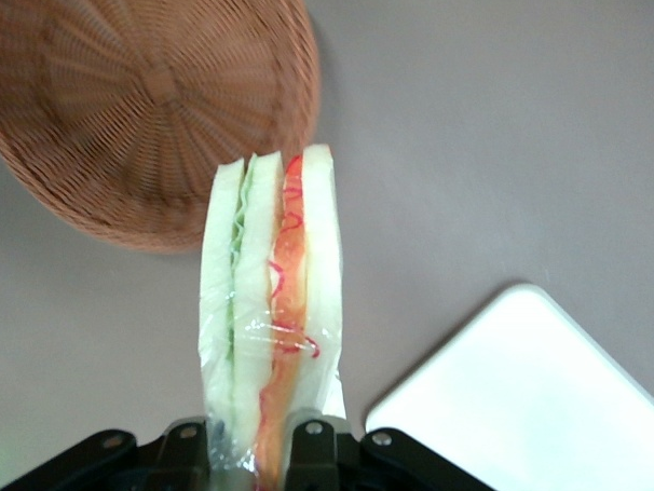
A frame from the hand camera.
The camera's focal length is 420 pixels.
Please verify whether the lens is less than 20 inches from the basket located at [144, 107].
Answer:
Yes
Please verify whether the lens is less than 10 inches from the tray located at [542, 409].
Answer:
No
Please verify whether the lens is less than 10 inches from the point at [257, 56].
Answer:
No
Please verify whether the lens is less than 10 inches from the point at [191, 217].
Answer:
No
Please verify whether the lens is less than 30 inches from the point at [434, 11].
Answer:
Yes
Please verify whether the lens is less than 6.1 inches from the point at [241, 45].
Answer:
No
